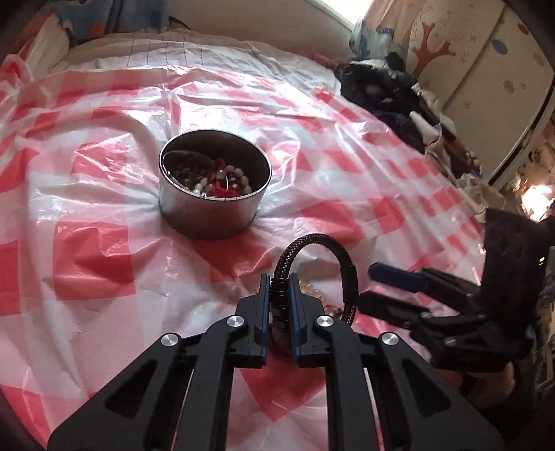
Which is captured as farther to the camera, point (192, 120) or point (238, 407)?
point (192, 120)

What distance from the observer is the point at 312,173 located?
254mm

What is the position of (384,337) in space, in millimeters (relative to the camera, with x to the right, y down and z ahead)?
(41, 42, 65)

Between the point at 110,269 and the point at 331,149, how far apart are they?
0.34m

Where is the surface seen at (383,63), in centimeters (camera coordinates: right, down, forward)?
(56.5, -85.3, 77.3)

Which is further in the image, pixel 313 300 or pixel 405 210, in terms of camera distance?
pixel 405 210

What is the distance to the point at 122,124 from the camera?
17.5 cm

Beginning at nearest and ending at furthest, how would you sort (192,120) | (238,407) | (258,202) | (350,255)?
(238,407) → (258,202) → (350,255) → (192,120)

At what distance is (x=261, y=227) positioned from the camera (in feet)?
0.64

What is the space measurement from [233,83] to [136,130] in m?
0.29

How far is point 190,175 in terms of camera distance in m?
0.18

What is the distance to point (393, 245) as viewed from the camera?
0.24 metres

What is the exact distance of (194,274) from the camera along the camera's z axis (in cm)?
13.3

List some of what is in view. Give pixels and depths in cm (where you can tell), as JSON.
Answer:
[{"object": "black braided bracelet", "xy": [312, 243]}, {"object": "red-and-white plastic sheet", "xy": [104, 194], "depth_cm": 12.7}, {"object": "round metal tin", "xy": [212, 205], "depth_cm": 14.3}]

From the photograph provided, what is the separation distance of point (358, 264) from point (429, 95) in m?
1.16

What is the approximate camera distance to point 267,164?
0.610 ft

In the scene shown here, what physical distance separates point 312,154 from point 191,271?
23.1 centimetres

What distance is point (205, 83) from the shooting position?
33.9 centimetres
